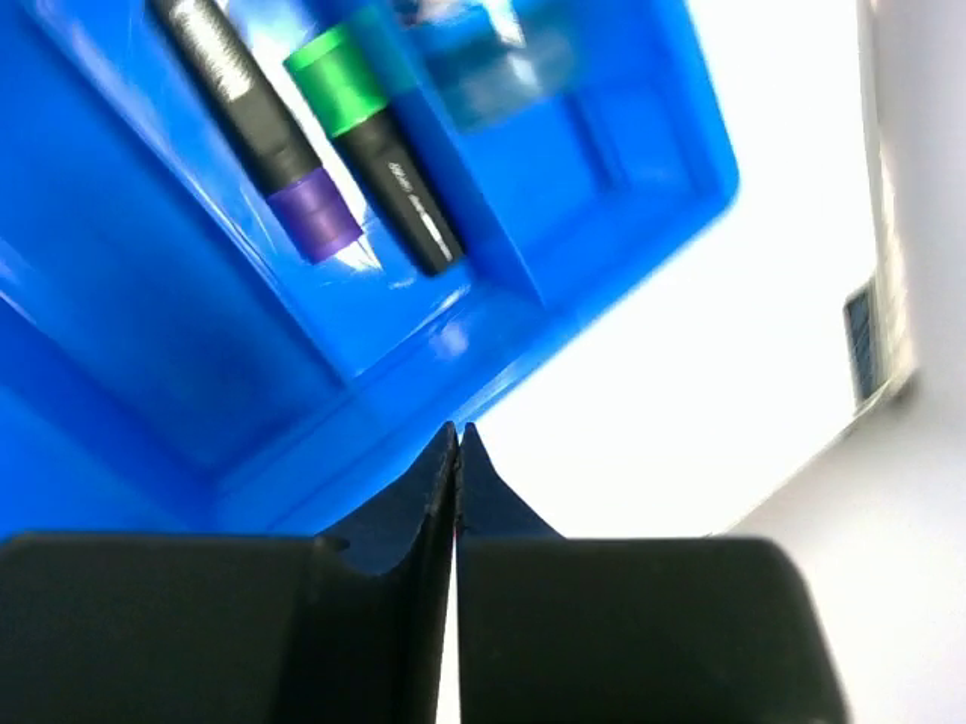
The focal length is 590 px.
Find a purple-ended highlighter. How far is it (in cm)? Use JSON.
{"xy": [269, 144], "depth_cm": 22.9}
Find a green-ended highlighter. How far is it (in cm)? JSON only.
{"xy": [329, 71], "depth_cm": 22.8}
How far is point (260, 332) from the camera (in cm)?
26.3
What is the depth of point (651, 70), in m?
0.227
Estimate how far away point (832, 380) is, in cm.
44.0
